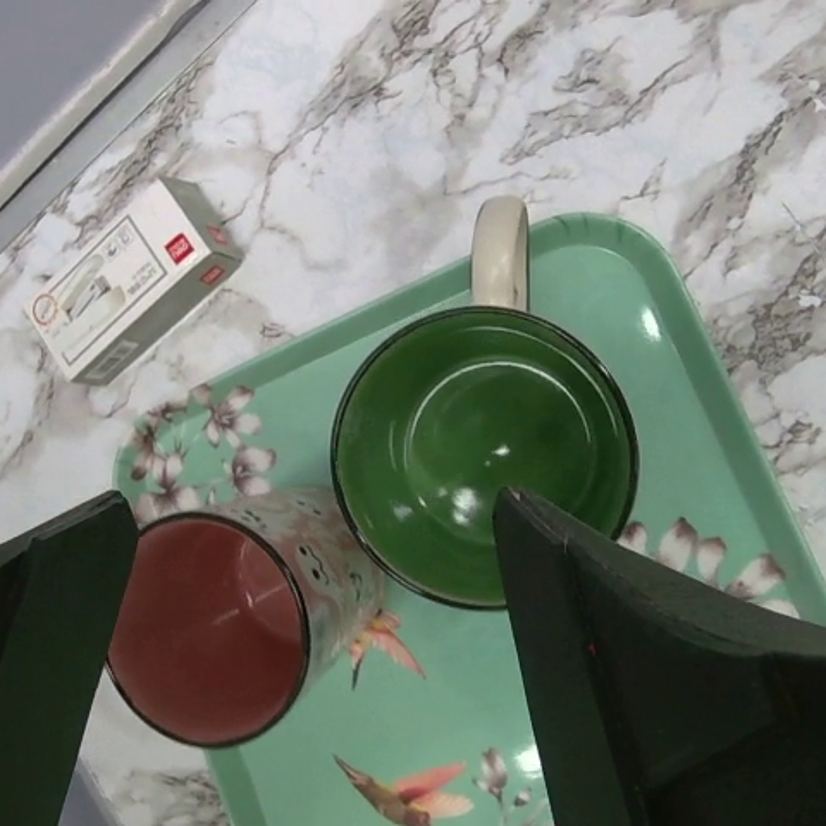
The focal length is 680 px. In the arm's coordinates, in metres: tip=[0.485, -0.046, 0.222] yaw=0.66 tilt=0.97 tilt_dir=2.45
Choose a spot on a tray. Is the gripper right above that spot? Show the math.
Tray: pixel (608, 283)
Spot straight below the gripper: (442, 482)
Gap right in the image ≈ 0.077 m
Gap up in the image ≈ 0.093 m
Image right, in the arm's axes = (cos(yaw), sin(yaw)) = (cos(0.66), sin(0.66)) = (0.790, 0.613)
Image up, in the arm's axes = (-sin(yaw), cos(yaw)) = (-0.613, 0.790)
Move = gap right × image right + gap up × image up = 0.077 × (0.790, 0.613) + 0.093 × (-0.613, 0.790) = (0.004, 0.121) m
Target = tip + move = (0.485, -0.046) + (0.004, 0.121) = (0.489, 0.075) m
Distance to move = √(0.004² + 0.121²) = 0.121 m
Lined up (within 0.02 m)? 0.121 ≥ 0.02, so no
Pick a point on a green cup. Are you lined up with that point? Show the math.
Green cup: pixel (482, 400)
Spot straight below the gripper: (442, 482)
Gap right in the image ≈ 0.019 m
Gap up in the image ≈ 0.038 m
Image right, in the arm's axes = (cos(yaw), sin(yaw)) = (cos(0.66), sin(0.66)) = (0.790, 0.613)
Image up, in the arm's axes = (-sin(yaw), cos(yaw)) = (-0.613, 0.790)
Move = gap right × image right + gap up × image up = 0.019 × (0.790, 0.613) + 0.038 × (-0.613, 0.790) = (-0.008, 0.042) m
Target = tip + move = (0.485, -0.046) + (-0.008, 0.042) = (0.477, -0.004) m
Distance to move = √((-0.008)² + 0.042²) = 0.043 m
Lined up (within 0.02 m)? 0.043 ≥ 0.02, so no
